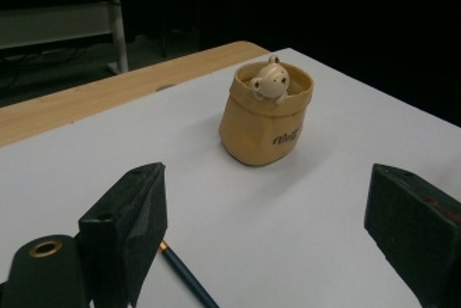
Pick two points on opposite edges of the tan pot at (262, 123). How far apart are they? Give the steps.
Actual span ≈ 7.3 cm
Opposite edges: (227, 102), (301, 124)
Span in the image = √((301 − 227)² + (124 − 102)²) = 77 px
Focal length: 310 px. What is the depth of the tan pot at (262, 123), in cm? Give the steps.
Distance from the camera = focal length × actual span ÷ span in the image = 310 × 7.3 ÷ 77 = 29.4 cm
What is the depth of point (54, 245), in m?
0.07
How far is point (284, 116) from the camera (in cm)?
26.9
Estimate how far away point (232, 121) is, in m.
0.29
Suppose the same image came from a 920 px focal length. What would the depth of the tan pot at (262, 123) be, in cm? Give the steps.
Distance from the camera = focal length × actual span ÷ span in the image = 920 × 7.3 ÷ 77 = 87.2 cm
